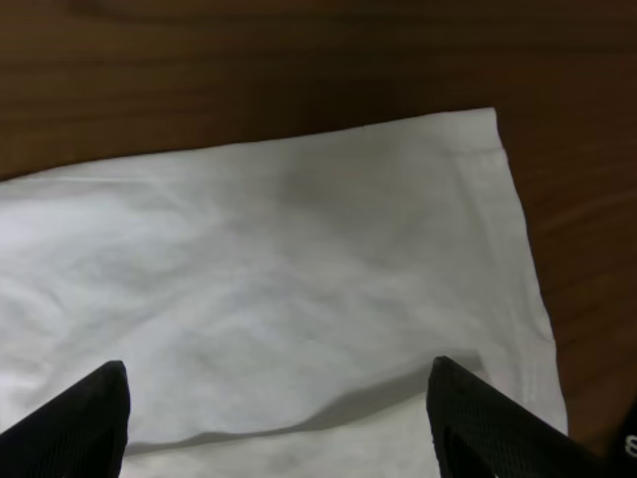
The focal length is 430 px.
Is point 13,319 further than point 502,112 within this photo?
No

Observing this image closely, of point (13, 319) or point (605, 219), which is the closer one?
point (13, 319)

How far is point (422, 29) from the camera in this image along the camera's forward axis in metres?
0.23

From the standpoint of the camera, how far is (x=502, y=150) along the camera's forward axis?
0.729 feet

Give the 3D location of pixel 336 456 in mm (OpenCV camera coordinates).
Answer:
(8, 98, 195)

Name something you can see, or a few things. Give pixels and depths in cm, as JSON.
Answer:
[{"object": "fabric", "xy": [279, 404], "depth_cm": 19.8}]

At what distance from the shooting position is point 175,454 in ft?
0.62

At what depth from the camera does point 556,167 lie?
224mm

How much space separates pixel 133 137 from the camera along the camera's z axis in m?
0.21

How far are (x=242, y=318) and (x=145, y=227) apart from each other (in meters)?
0.06

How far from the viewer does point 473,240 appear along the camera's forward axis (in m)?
0.21

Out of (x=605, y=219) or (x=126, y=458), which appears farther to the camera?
(x=605, y=219)

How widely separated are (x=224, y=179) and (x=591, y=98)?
0.19 meters

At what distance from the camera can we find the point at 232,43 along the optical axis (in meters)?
0.22

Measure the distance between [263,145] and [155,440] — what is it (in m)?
0.15

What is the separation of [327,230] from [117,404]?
0.14 meters

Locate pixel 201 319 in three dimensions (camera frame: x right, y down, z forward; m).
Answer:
(-0.056, 0.038, 0.199)

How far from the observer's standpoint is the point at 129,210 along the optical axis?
0.20 metres
